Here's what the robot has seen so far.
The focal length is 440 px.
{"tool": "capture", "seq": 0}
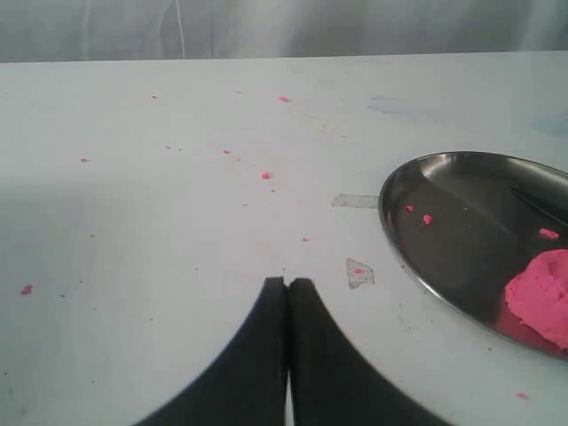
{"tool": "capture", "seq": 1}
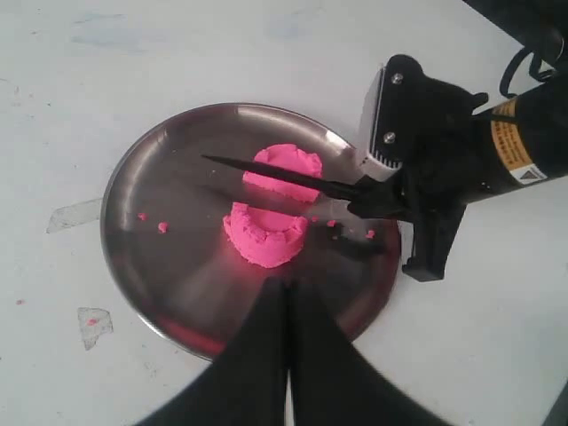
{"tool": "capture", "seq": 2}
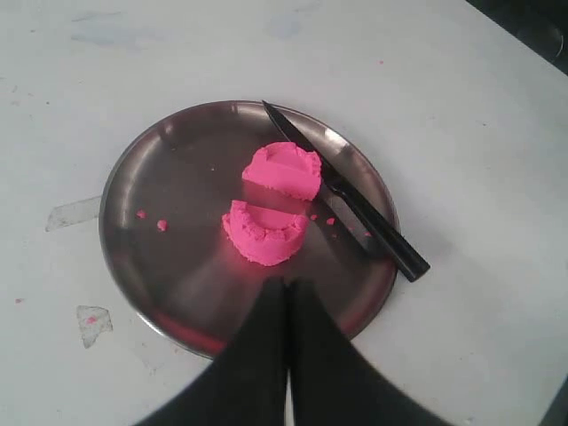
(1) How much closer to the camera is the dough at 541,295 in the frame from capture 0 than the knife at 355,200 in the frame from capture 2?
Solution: 3.7 inches.
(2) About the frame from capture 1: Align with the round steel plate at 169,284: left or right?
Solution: Left.
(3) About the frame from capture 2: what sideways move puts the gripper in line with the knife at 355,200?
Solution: 2.5 inches right.
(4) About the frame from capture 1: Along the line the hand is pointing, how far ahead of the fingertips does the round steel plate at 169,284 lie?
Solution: 7.7 inches.
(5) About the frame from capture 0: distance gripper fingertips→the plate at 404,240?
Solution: 10.7 inches.
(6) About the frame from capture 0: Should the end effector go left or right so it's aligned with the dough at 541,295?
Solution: Right.
